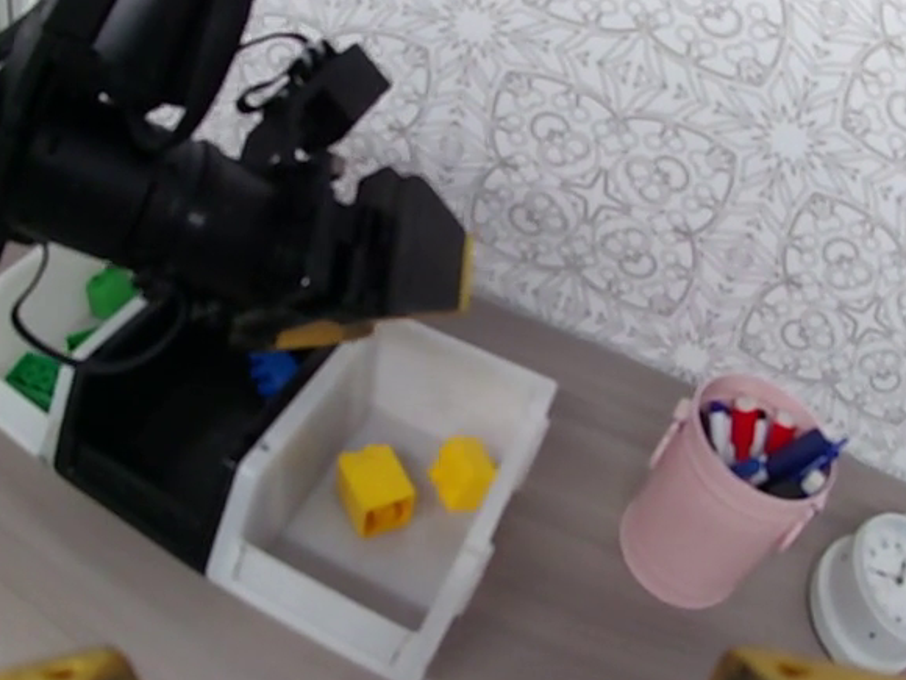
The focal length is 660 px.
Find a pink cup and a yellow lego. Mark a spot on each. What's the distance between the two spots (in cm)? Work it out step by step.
Pink cup: at (697, 529), depth ≈ 32.3 cm
Yellow lego: at (375, 490), depth ≈ 35.7 cm
Gap in the image plane ≈ 17.4 cm
Depth gap = 35.7 - 32.3 = 3.4 cm
Straight-line distance = √(gap in the image plane² + depth gap²) = √(17.4² + 3.4²) = 17.7 cm
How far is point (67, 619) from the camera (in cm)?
30.0
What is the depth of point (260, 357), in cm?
41.9
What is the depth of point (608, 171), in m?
0.465
